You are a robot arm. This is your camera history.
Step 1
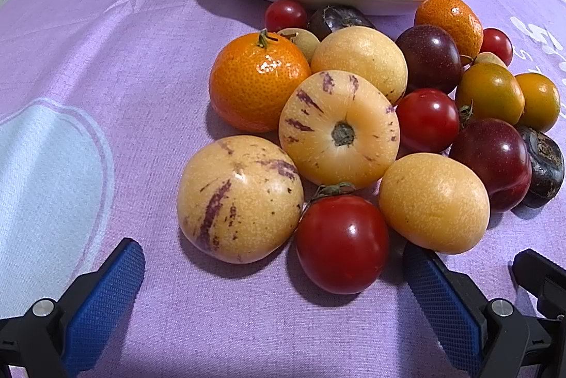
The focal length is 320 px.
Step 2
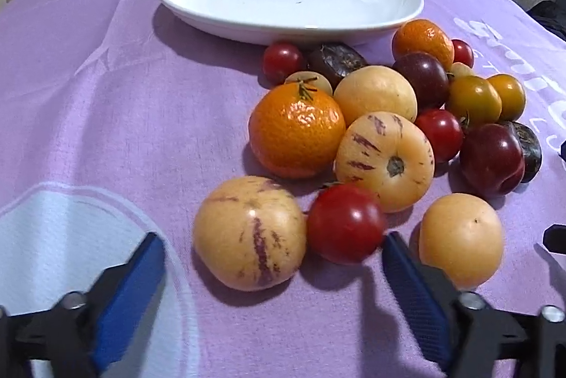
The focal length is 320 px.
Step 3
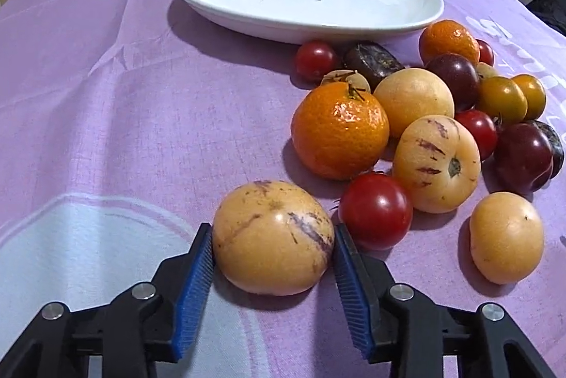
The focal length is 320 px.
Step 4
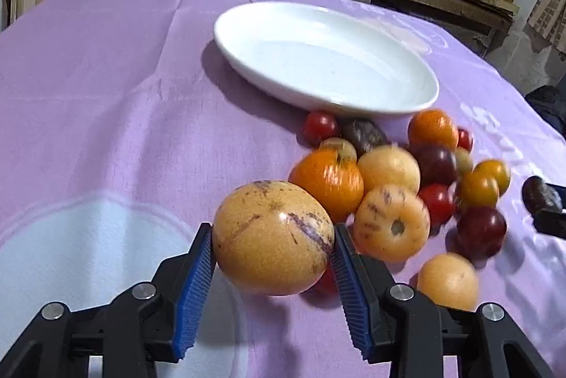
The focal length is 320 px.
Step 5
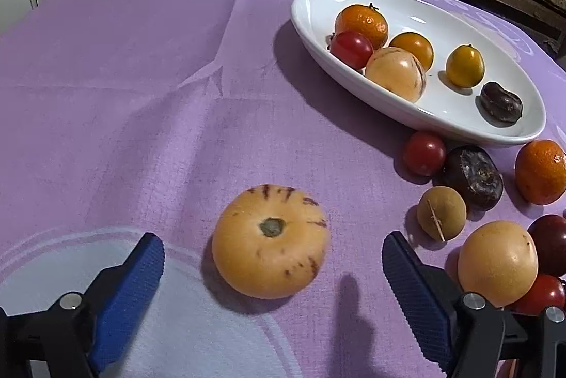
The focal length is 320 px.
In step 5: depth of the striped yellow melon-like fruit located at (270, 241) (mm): 109
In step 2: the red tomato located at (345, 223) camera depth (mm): 108
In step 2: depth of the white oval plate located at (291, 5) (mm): 280
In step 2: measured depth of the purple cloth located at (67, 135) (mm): 174
